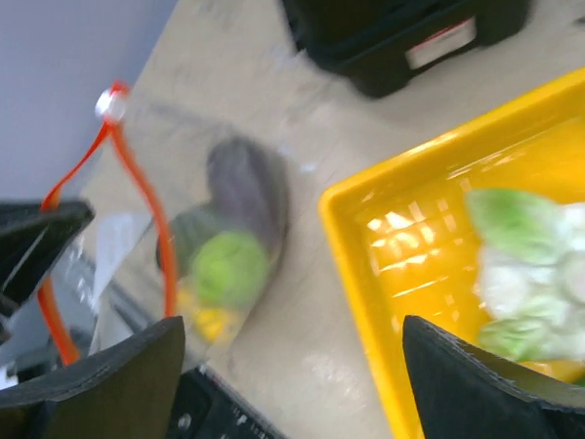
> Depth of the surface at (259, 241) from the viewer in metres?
The surface at (259, 241) appears at a camera distance of 0.409 metres.
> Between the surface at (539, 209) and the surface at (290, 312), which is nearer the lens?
Of the surface at (290, 312) and the surface at (539, 209), the lower depth value goes to the surface at (539, 209).
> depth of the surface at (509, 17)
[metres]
By my estimate, the surface at (509, 17) is 0.361 metres from the camera.
